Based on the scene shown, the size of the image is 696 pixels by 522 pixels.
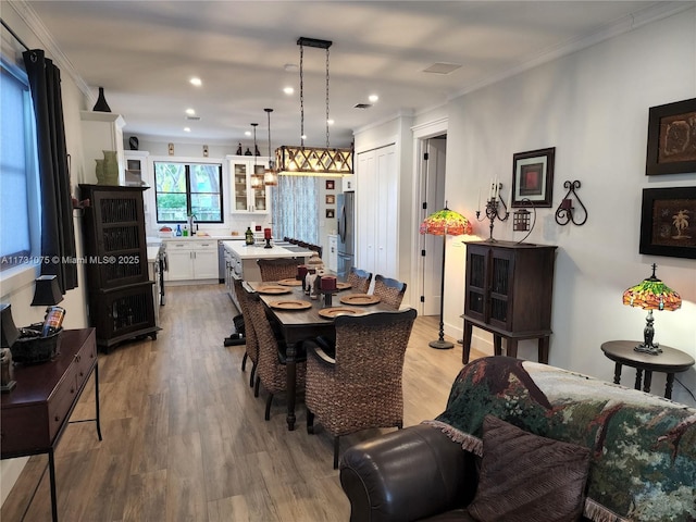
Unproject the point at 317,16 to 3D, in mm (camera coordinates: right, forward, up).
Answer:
(-205, 2822, 1611)

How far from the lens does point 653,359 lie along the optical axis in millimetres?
2469

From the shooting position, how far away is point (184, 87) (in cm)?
455

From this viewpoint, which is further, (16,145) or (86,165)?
(86,165)

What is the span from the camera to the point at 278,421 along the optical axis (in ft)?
9.97

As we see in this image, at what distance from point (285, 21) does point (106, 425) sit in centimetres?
303

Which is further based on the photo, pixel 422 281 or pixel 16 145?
pixel 422 281

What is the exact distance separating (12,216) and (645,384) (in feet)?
13.1

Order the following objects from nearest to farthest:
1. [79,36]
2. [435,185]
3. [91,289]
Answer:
[79,36] → [91,289] → [435,185]

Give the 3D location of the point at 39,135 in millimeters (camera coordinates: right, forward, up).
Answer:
(-1978, 2744, 806)

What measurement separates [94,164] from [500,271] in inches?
171

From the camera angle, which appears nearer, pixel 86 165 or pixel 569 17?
pixel 569 17

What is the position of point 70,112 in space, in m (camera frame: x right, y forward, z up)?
(-2.63, 4.05, 1.40)

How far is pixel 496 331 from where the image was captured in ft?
11.9

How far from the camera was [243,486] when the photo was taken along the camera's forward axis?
233cm

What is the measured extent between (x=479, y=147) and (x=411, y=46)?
4.76 ft

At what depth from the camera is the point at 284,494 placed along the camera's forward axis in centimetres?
227

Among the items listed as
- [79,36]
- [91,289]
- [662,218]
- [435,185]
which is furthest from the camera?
[435,185]

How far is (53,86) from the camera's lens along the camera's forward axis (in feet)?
9.77

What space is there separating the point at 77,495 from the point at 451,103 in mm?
4731

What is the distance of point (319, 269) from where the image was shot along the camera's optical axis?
4.10 metres

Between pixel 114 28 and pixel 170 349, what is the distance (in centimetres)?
302

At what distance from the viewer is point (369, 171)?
22.0 feet
